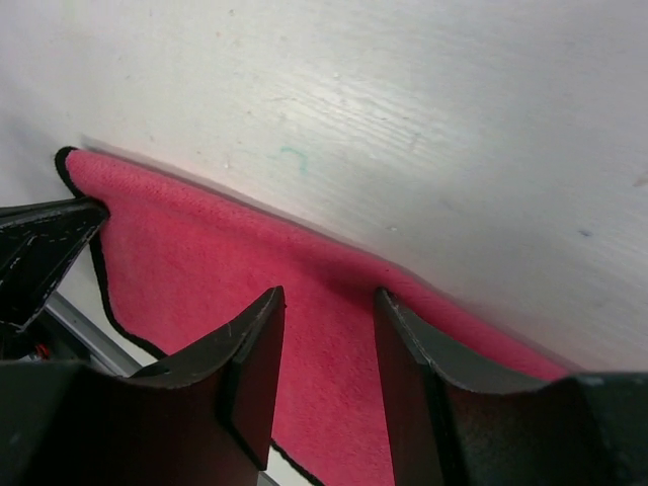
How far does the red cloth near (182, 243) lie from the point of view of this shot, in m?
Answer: ~0.21 m.
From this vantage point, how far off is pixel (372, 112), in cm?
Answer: ~13 cm.
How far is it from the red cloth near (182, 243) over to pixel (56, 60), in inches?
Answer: ~5 in.
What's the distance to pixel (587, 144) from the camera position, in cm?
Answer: ~10 cm.
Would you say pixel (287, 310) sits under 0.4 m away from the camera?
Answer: Yes.
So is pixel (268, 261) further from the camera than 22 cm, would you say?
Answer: No.
